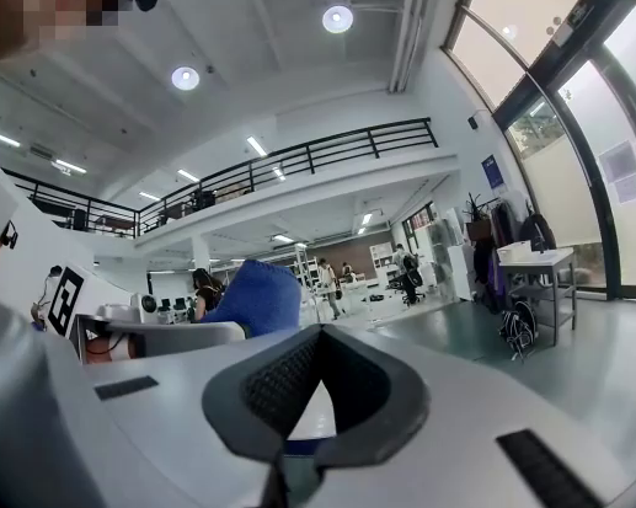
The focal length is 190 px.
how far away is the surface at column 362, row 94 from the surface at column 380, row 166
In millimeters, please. 2365 mm.
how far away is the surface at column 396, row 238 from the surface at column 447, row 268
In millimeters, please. 1965 mm.
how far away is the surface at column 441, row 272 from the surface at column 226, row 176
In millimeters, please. 5291 mm.
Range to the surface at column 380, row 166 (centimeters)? 290.2 cm.
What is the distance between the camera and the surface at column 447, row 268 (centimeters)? 351.0 cm.
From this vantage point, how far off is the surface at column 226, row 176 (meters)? 3.763 m.
